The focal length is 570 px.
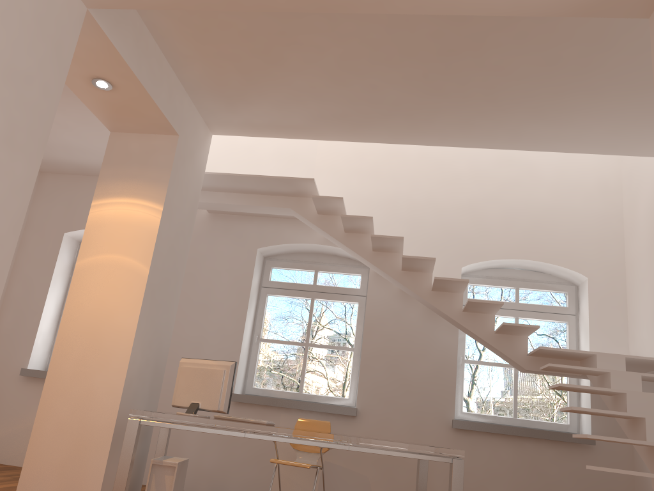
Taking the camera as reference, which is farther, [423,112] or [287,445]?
[287,445]

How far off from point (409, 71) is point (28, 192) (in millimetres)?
2736

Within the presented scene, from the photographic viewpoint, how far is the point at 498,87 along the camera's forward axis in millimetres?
4325

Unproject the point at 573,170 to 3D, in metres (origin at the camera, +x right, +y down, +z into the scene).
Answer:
(2.77, -0.84, 6.36)

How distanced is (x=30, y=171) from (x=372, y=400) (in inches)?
158

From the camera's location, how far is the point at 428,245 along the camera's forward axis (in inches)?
247

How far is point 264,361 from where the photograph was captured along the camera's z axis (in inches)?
322

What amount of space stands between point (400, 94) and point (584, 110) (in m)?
1.46

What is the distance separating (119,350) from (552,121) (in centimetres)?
391

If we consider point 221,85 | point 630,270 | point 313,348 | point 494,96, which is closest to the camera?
point 494,96

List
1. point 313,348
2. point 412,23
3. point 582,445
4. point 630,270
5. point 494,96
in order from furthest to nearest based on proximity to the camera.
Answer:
point 313,348 → point 630,270 → point 582,445 → point 494,96 → point 412,23

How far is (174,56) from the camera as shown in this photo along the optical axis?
14.6 ft

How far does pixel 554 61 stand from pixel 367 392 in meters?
3.58

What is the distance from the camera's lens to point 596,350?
5729mm

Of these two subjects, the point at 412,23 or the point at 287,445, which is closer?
the point at 412,23

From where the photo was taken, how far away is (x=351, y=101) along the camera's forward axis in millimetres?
4752

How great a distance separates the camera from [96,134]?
5.92 metres

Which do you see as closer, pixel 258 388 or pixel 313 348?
pixel 258 388

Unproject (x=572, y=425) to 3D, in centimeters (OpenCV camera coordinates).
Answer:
(253, 185, 584)

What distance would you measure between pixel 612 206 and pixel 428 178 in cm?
200

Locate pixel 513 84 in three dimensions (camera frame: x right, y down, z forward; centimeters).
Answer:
(140, -121, 426)

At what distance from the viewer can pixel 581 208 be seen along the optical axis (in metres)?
6.21

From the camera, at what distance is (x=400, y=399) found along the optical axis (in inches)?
228
